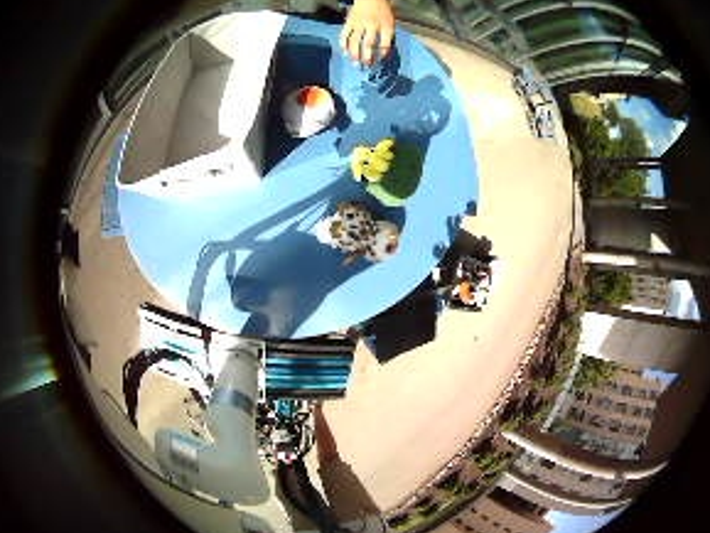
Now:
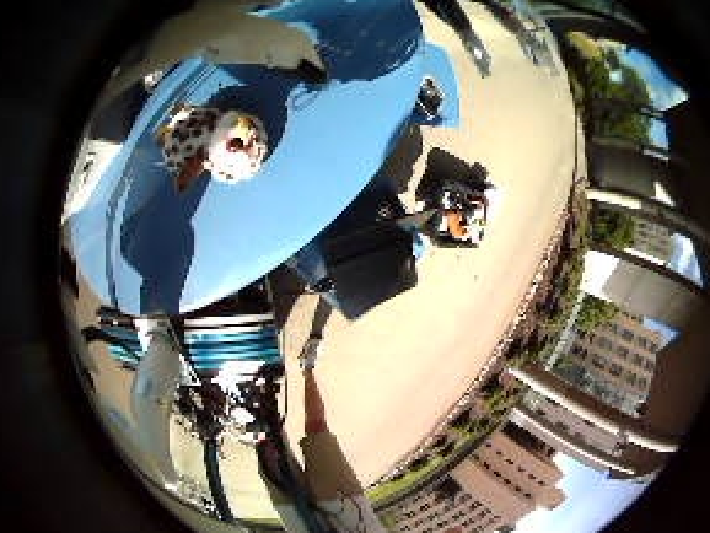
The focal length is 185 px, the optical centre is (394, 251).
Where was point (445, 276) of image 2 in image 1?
[453, 335]
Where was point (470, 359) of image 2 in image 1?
[467, 418]
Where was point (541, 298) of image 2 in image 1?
[538, 360]
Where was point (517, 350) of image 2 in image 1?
[512, 412]
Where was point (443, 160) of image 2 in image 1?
[460, 237]
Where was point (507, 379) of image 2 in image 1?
[500, 442]
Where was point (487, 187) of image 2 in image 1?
[492, 259]
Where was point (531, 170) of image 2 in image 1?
[531, 240]
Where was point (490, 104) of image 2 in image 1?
[498, 183]
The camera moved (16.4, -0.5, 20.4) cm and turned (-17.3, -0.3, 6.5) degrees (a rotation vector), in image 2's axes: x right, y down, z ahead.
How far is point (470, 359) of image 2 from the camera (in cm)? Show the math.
Same point in image 1: (467, 418)
Lens distortion: too large to triangulate
Depth: about 275.5 cm
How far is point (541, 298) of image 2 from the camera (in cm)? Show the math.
Same point in image 1: (538, 360)
Lens distortion: too large to triangulate
Depth: about 394.2 cm
